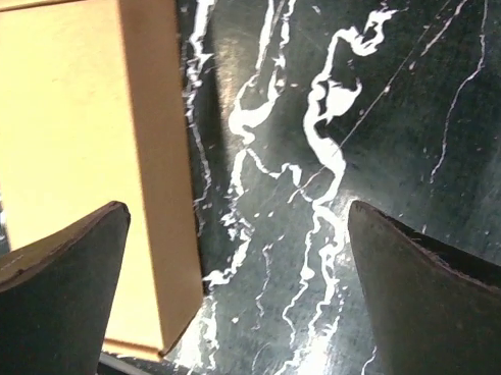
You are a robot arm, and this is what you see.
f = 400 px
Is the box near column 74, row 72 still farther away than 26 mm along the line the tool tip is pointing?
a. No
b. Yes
b

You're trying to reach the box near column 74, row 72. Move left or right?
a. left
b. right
a

